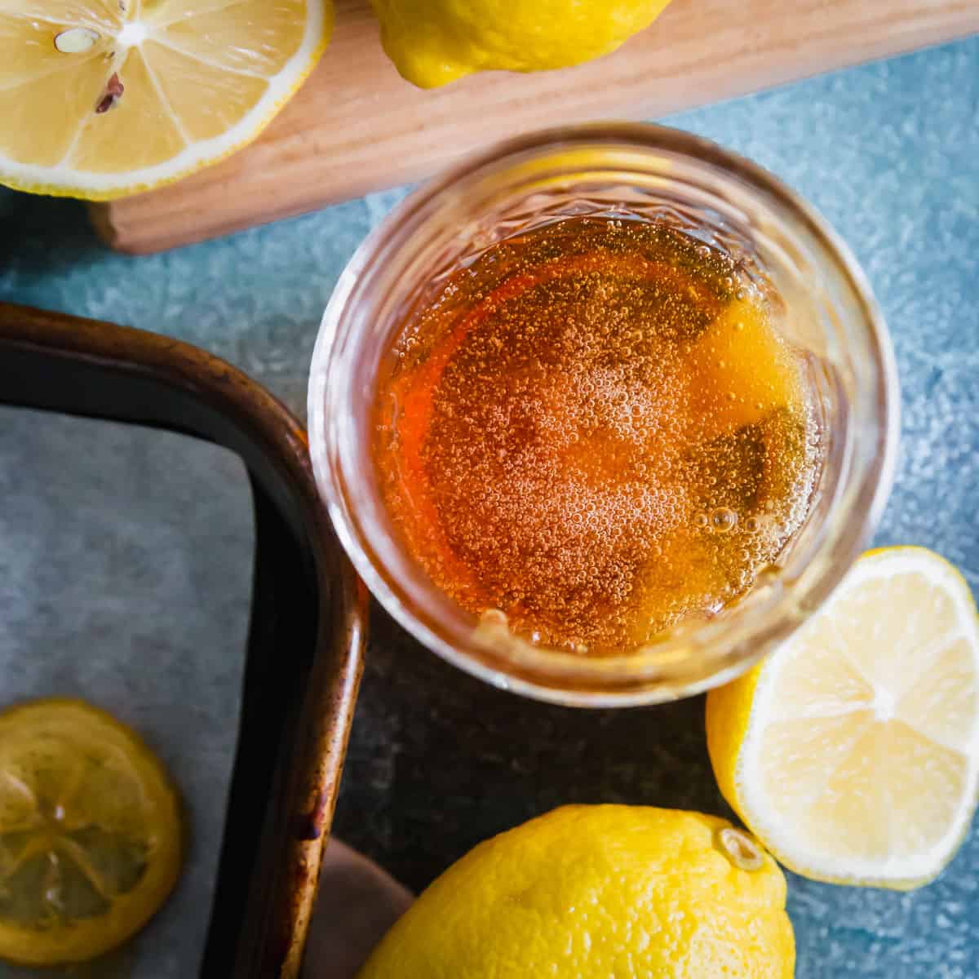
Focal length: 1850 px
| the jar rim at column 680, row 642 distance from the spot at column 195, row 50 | 119mm. |
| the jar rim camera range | 258mm. |
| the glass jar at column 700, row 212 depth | 264mm. |
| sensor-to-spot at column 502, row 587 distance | 263mm. |
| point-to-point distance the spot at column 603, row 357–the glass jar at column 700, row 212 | 25mm. |
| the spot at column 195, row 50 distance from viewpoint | 287mm. |
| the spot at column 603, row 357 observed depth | 263mm. |
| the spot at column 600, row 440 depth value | 261mm. |
